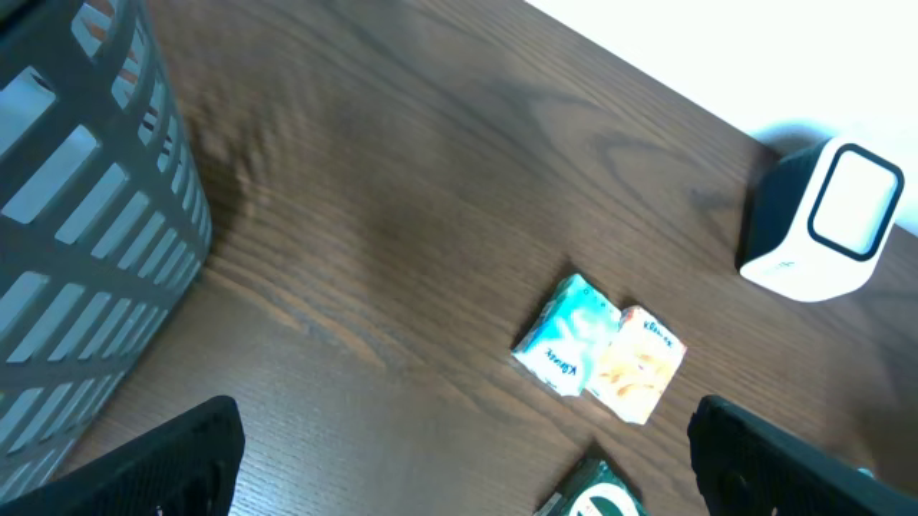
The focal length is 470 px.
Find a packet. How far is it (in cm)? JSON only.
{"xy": [568, 337], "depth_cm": 33.1}
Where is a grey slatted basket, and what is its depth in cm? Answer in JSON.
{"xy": [103, 212], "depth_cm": 18.5}
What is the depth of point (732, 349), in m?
0.40
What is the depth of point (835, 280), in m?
0.39
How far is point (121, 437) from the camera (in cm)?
27.6
